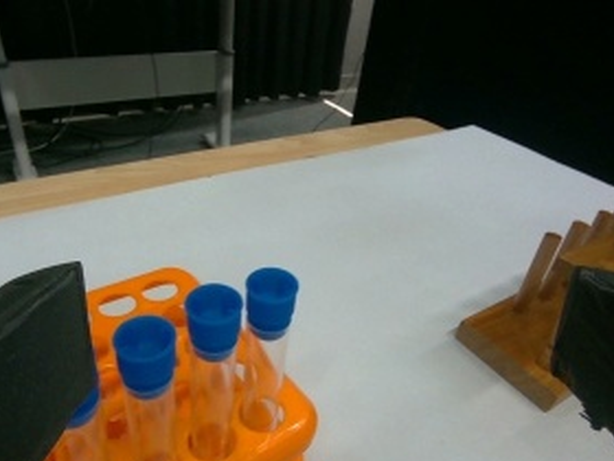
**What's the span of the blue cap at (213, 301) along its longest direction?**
2.2 cm

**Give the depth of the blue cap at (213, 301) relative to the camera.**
13.9 cm

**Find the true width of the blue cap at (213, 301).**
1.4 cm

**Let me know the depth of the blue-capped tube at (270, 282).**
15.0 cm

